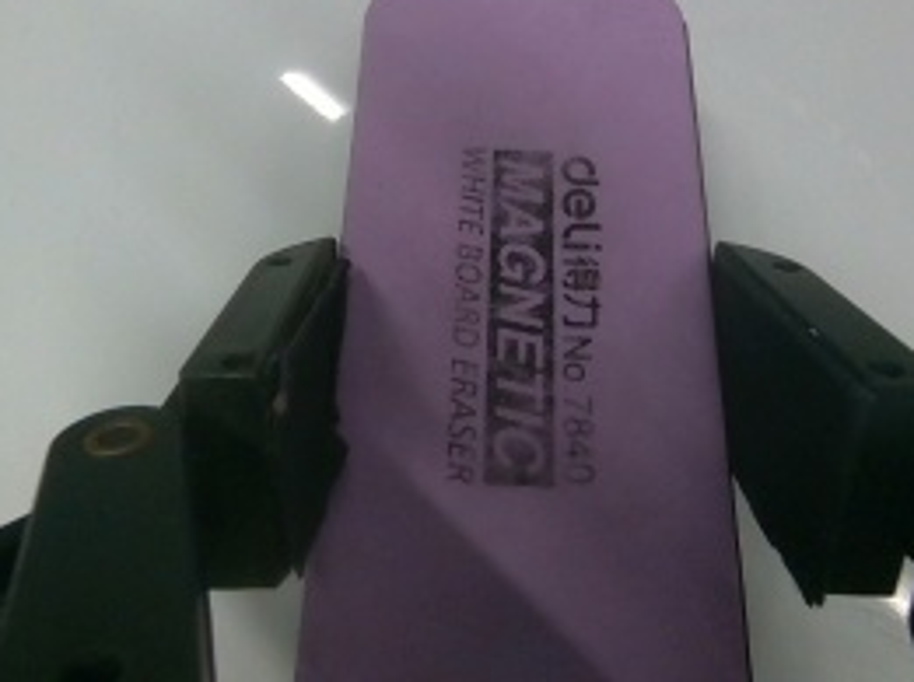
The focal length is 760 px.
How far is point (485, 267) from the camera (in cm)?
8.8
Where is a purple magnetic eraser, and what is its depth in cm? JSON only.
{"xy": [523, 557], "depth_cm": 7.7}
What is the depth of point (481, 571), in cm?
7.7
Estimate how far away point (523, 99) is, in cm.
9.6
